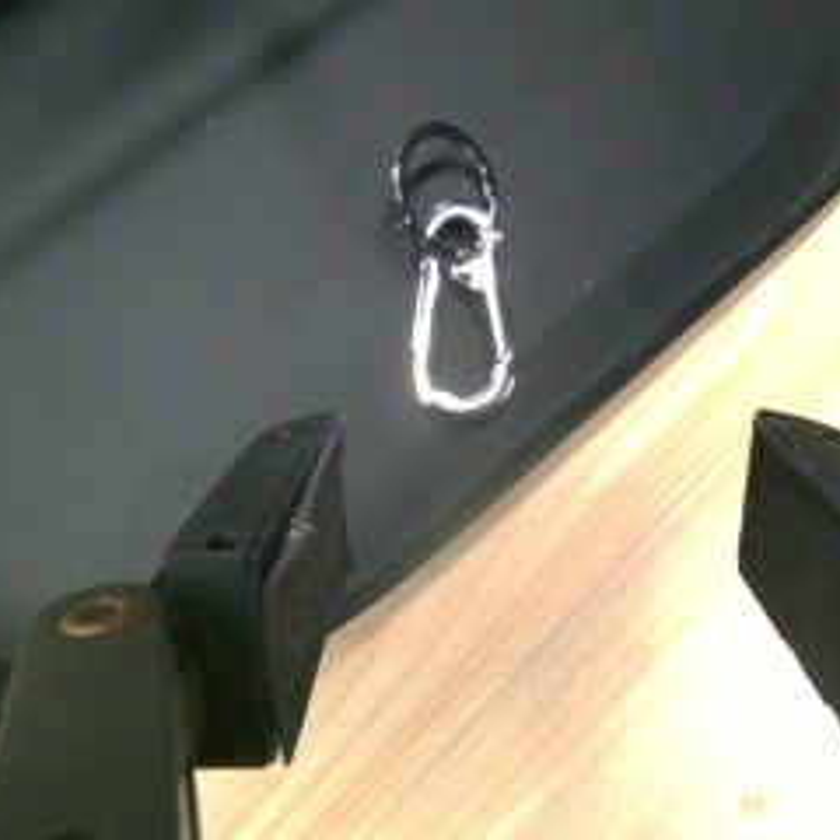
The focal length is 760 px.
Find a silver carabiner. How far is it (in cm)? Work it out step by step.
Pixel: (470, 271)
Edges: (462, 204), (462, 414)
Apparent size = 414 - 204 = 210 px
Physical size ≈ 4.8 cm
Depth = focal length * physical size / apparent size = 760 * 4.8 / 210 = 17.4 cm
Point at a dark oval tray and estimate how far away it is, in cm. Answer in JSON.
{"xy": [71, 250], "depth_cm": 16.2}
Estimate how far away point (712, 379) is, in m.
0.184
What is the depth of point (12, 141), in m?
0.162
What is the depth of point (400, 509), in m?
0.166
